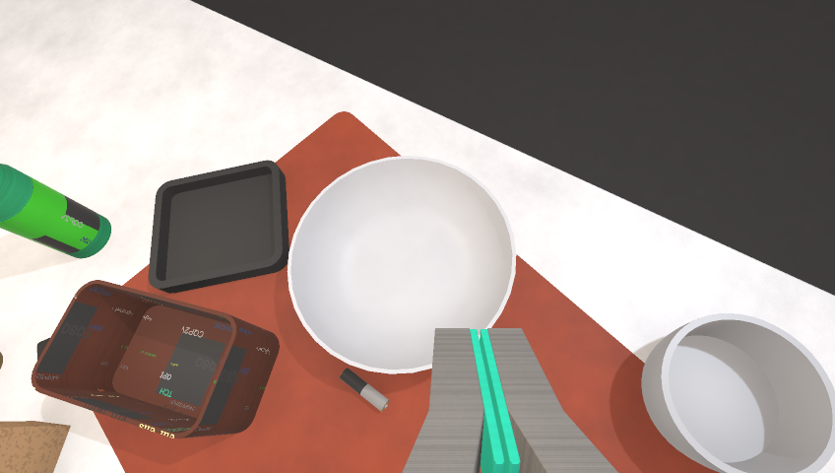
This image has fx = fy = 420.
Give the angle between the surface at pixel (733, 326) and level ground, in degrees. 88
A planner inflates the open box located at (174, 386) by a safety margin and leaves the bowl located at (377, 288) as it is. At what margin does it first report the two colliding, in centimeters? 3.5
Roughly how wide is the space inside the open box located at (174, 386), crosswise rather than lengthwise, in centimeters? 7.9
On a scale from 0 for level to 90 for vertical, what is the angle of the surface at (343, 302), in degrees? 34
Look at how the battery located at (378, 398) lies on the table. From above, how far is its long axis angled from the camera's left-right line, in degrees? 35
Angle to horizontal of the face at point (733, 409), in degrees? 0
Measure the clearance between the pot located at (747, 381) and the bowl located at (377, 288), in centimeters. 11.0
